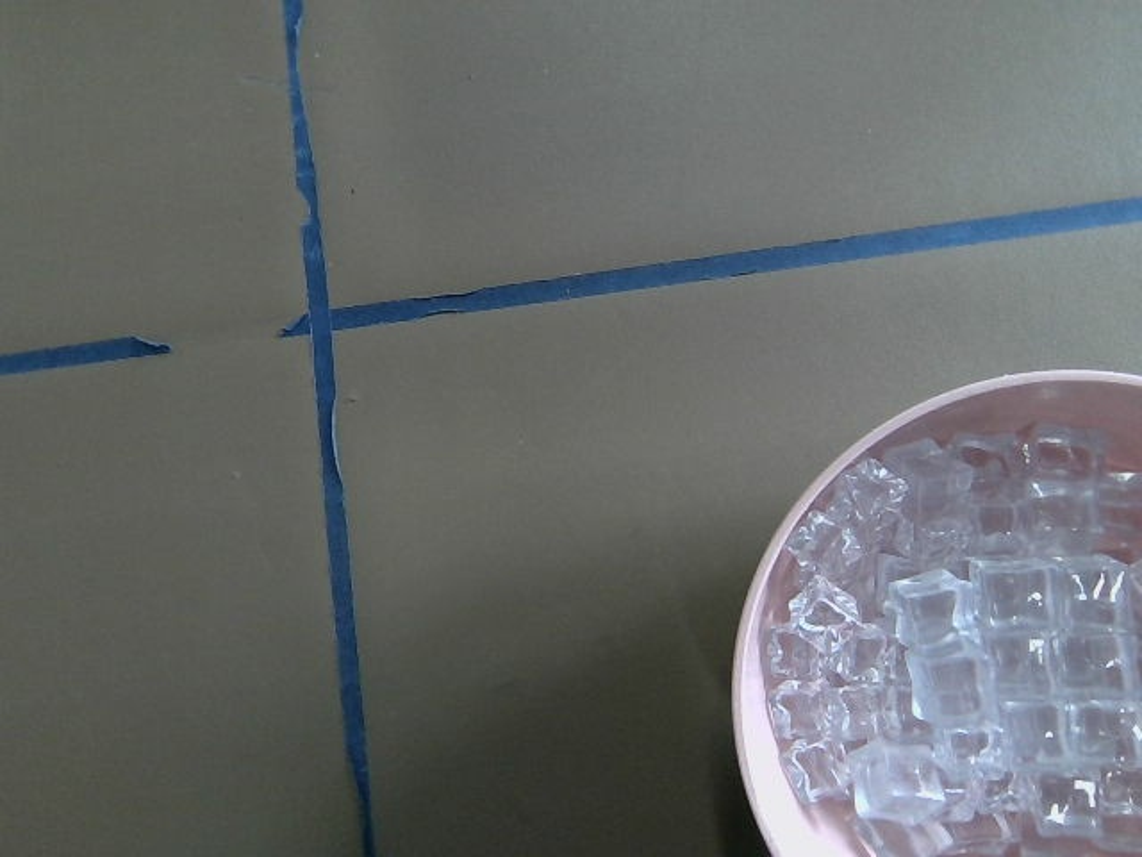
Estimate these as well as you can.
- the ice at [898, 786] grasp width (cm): 2.9
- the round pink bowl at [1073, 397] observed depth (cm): 26.7
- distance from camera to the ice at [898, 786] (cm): 29.3
